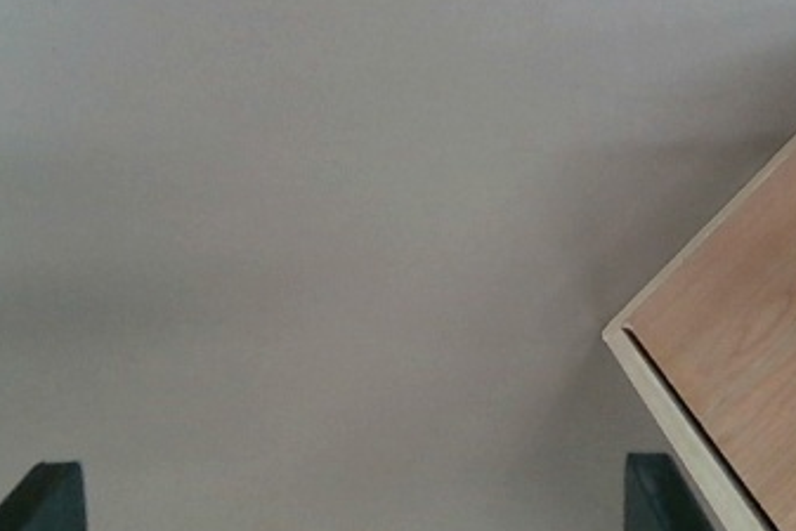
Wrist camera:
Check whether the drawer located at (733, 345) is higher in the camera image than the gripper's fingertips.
yes
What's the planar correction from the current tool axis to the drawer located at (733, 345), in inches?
right: 7.5, down: 4.8
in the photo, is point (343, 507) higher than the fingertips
no
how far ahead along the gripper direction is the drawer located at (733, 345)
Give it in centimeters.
32.8
